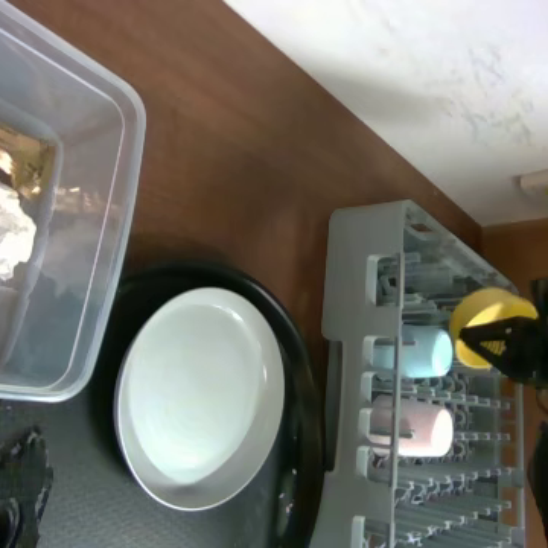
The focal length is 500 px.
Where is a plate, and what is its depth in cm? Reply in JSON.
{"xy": [198, 382], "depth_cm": 44.5}
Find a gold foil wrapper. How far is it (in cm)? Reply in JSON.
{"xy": [15, 152], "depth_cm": 31.0}
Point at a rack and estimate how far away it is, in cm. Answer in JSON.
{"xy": [391, 280], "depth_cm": 58.2}
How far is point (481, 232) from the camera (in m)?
1.10
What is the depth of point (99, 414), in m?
0.37
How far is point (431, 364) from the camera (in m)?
0.59
